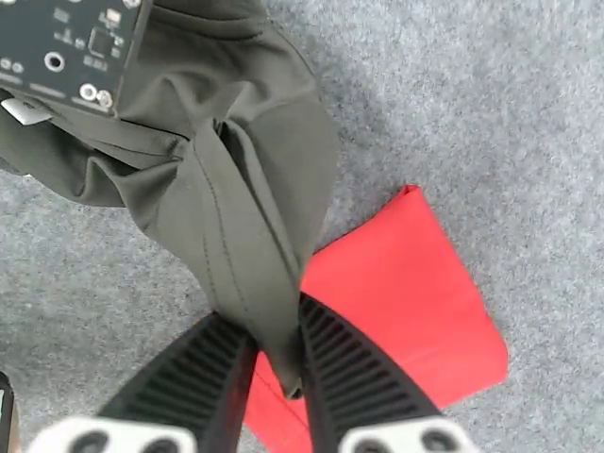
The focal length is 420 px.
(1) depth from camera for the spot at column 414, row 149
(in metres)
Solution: 0.272
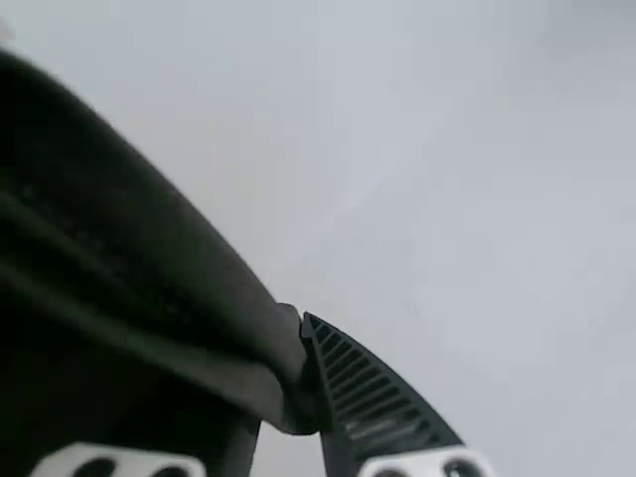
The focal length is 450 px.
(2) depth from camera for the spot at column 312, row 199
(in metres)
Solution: 0.385
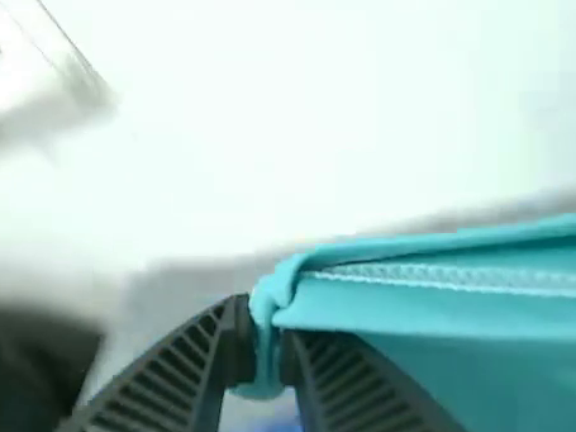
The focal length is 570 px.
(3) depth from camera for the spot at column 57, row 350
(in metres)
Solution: 0.873
